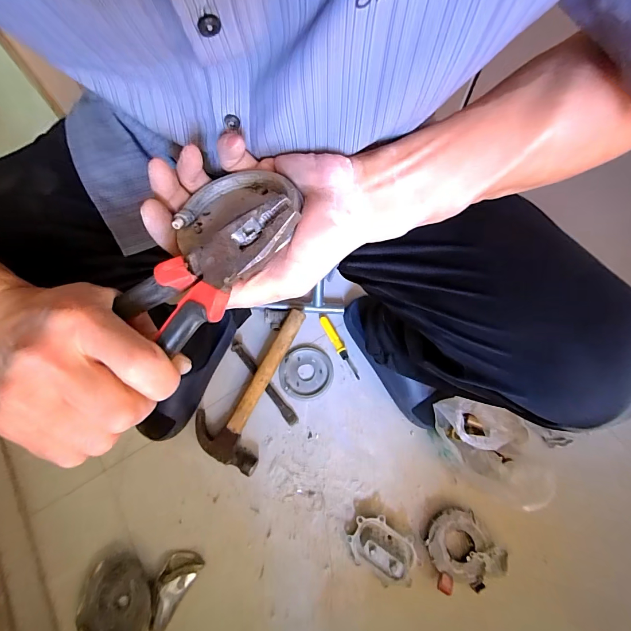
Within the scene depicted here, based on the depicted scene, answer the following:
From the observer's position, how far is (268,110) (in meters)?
0.23

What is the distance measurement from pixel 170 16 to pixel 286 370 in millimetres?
580

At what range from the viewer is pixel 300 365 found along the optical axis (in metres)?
0.69

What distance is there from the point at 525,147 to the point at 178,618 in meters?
0.75

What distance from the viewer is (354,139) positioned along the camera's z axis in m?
0.23

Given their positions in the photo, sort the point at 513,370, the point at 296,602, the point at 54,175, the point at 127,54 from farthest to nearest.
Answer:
the point at 296,602 > the point at 54,175 > the point at 513,370 > the point at 127,54

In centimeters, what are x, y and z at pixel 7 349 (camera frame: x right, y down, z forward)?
(-16.1, 1.8, 18.4)

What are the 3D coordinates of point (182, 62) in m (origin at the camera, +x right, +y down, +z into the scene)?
(-0.080, -0.151, 0.211)

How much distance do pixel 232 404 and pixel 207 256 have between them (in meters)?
0.50

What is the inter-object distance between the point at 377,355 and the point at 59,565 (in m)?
0.61

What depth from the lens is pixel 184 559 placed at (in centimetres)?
56.1

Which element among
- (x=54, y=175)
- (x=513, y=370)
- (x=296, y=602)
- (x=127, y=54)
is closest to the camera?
(x=127, y=54)

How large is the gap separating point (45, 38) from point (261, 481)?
0.61 metres

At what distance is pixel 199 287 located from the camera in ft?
0.65

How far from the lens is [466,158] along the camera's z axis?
230 millimetres

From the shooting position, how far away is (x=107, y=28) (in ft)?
0.56

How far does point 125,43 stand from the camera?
0.609 feet

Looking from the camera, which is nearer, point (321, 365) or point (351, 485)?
point (351, 485)

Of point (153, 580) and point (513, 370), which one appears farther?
point (153, 580)

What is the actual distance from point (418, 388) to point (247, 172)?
47.2cm

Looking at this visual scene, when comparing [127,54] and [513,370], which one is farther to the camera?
[513,370]

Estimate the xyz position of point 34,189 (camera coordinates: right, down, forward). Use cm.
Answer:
(-22.9, -10.3, 28.6)

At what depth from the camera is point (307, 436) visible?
0.64 metres
